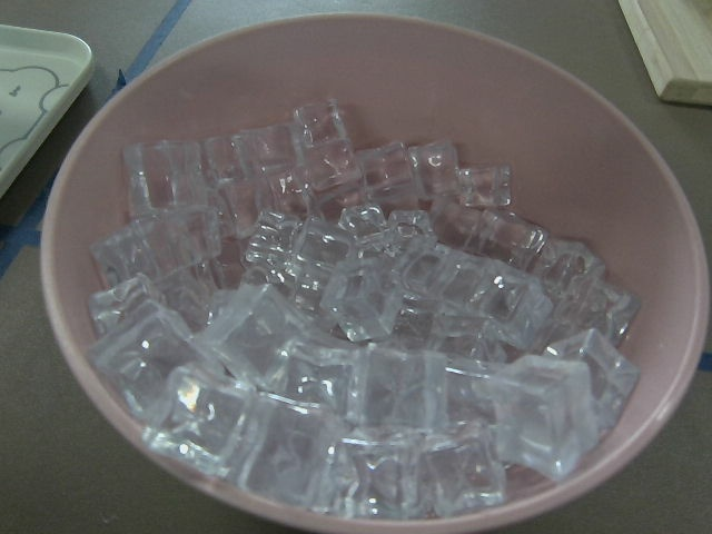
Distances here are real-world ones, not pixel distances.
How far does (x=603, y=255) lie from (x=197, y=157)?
16.4 centimetres

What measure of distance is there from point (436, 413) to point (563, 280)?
82 millimetres

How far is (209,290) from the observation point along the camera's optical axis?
0.630ft

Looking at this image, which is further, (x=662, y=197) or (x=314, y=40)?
(x=314, y=40)

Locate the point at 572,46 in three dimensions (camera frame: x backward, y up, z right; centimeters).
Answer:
(-39.5, 17.1, 16.5)

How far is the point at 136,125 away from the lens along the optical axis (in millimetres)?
187

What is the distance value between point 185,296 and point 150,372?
0.169 feet

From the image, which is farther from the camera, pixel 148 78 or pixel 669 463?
pixel 669 463

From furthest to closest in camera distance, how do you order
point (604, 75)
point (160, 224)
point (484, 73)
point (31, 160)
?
1. point (604, 75)
2. point (31, 160)
3. point (484, 73)
4. point (160, 224)

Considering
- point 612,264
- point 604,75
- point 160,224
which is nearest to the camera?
point 160,224

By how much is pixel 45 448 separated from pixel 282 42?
7.49 inches

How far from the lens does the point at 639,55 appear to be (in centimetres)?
39.5

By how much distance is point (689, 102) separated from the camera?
364 millimetres

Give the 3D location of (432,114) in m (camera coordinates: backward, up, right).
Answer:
(-0.238, 0.072, 0.035)

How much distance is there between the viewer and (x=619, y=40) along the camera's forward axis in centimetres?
40.4

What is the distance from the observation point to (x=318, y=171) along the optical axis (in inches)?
9.15

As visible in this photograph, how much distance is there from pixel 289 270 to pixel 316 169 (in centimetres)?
5.2

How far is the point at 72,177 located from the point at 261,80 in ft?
0.298

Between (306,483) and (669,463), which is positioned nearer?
(306,483)

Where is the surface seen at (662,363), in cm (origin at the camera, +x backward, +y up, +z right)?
(-15.7, -2.8, 9.3)

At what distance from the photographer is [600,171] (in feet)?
0.689

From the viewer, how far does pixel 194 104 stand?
8.03 inches

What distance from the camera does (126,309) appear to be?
0.149 m
